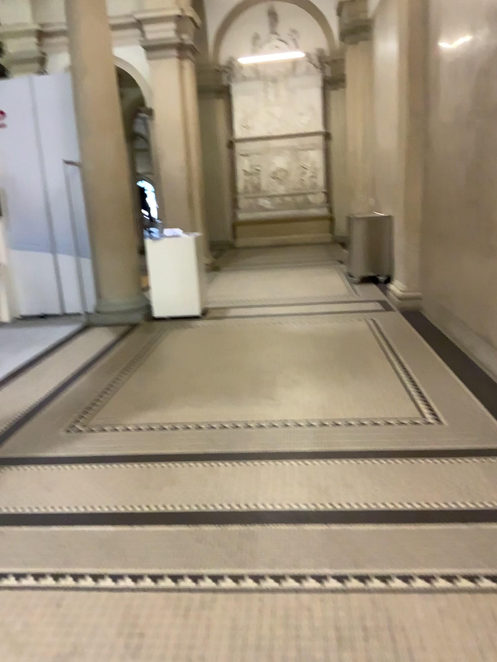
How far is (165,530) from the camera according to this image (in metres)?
2.46

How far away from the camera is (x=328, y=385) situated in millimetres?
4152

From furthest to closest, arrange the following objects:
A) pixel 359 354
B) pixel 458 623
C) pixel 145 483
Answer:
1. pixel 359 354
2. pixel 145 483
3. pixel 458 623

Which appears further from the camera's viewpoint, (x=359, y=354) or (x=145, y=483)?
(x=359, y=354)

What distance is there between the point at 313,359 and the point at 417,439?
162 centimetres

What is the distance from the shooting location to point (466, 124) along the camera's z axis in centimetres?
452

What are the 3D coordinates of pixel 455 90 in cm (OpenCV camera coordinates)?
(180, -202, 477)

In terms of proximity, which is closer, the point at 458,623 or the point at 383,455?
the point at 458,623

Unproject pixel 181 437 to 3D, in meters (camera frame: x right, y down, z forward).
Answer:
(-0.41, 0.71, 3.44)

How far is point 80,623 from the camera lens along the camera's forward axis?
1968mm

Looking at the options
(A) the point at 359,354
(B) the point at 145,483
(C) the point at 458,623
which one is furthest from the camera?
(A) the point at 359,354

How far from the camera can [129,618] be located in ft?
6.43

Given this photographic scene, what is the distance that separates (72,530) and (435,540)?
1.57 m

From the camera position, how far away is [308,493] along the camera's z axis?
2.70 metres

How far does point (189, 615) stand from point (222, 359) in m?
3.02

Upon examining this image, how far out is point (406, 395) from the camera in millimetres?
3861

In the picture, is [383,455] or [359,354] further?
[359,354]

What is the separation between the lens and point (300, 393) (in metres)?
4.04

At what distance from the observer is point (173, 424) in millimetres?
3654

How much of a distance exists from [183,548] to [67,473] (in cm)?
101

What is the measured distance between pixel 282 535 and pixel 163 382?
2.29m

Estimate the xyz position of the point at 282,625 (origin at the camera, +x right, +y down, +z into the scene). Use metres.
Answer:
(0.12, 1.01, 1.85)

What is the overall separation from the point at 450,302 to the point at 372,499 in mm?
2874
